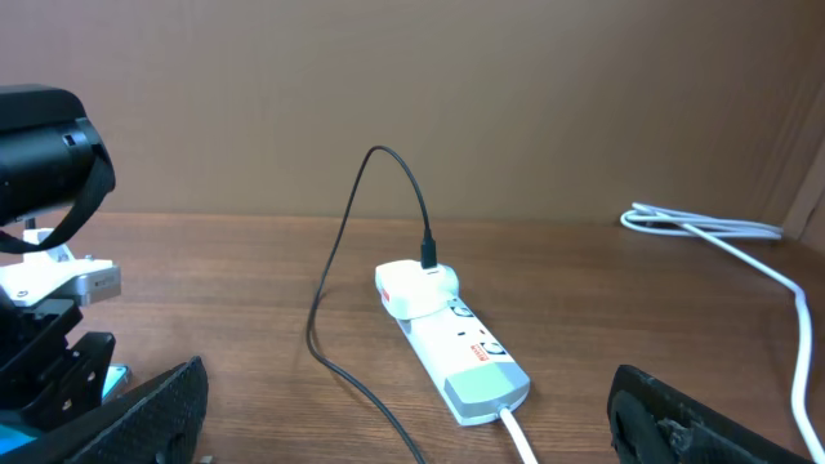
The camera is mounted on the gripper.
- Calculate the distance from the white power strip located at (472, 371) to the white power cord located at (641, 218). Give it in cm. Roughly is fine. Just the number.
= 46
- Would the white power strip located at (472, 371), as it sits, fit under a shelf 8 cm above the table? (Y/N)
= Y
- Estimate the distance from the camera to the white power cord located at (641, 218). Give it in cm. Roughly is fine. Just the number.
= 63
